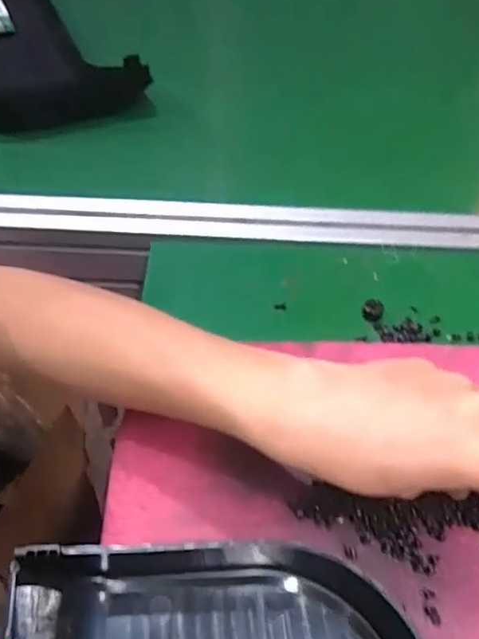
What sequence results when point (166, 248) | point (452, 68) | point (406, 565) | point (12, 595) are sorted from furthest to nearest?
point (452, 68) → point (166, 248) → point (406, 565) → point (12, 595)

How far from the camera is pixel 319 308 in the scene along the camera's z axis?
450 mm

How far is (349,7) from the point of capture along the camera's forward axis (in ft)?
3.381

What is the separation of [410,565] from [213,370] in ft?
0.499

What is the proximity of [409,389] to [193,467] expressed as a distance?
13.5cm

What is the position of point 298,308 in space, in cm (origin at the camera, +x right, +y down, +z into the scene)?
(4.3, -0.7, 45.1)

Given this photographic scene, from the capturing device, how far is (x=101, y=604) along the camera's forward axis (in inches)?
11.63

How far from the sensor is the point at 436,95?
4.072ft

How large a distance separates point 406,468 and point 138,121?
44.3 cm

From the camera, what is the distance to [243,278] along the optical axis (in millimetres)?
467

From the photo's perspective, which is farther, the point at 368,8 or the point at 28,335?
the point at 368,8

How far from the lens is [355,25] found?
3.532 ft

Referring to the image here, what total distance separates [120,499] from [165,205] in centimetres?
26.8

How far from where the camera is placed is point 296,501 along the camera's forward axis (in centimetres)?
34.2

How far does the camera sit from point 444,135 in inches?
50.96

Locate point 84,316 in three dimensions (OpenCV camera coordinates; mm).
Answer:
(-86, -1, 333)

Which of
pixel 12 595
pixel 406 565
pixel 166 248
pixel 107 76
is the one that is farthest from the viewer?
pixel 107 76

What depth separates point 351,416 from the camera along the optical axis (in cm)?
27.5

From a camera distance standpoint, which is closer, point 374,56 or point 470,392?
point 470,392

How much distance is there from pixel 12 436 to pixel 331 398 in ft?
2.933

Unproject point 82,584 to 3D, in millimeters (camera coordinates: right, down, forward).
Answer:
(-79, 134, 298)

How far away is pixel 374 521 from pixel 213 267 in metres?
0.225
